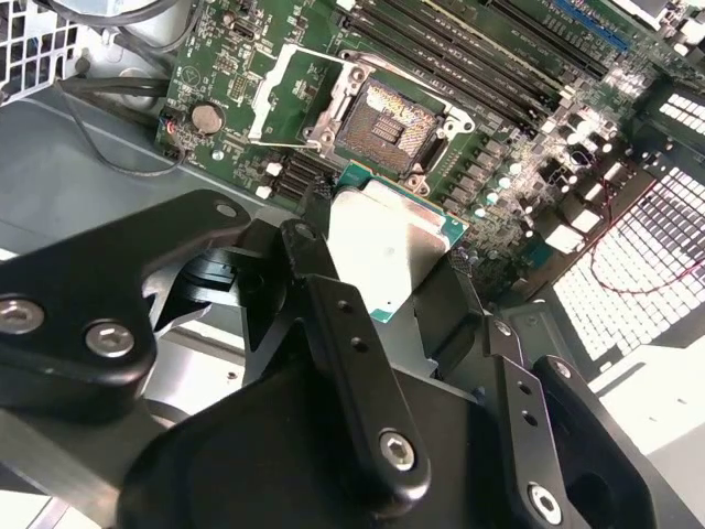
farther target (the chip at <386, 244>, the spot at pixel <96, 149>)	The spot at pixel <96, 149>.
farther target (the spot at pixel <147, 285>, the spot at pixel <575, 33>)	The spot at pixel <575, 33>.
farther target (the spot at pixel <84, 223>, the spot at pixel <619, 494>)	The spot at pixel <84, 223>.
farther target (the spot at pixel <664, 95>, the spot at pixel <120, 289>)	The spot at pixel <664, 95>.
